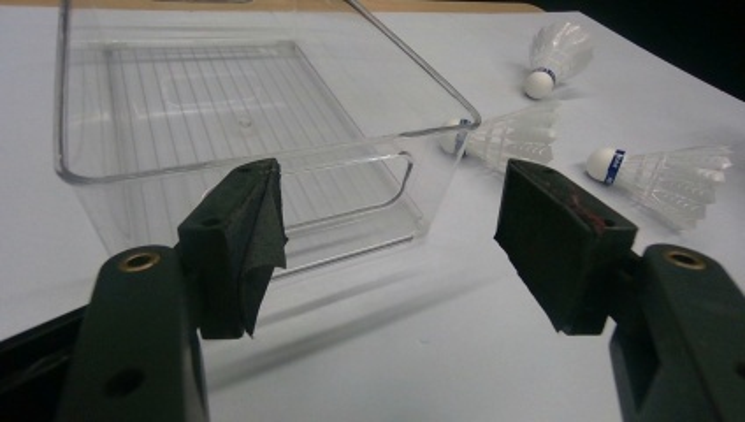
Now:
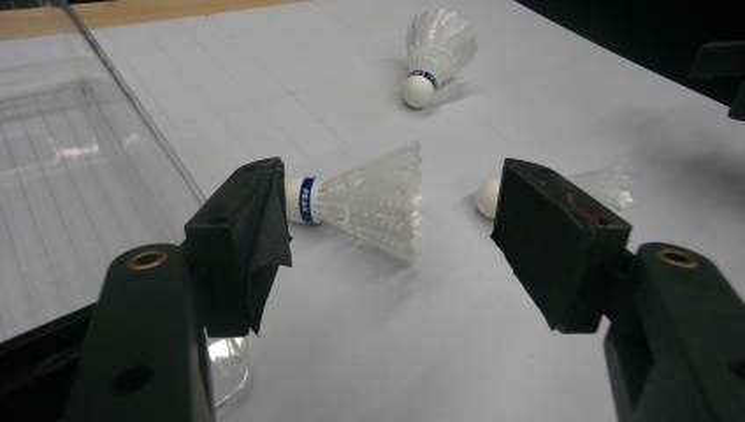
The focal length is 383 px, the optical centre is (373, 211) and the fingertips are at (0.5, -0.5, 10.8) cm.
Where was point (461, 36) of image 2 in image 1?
[581, 46]
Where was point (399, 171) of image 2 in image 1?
[543, 127]
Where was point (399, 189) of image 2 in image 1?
[543, 141]
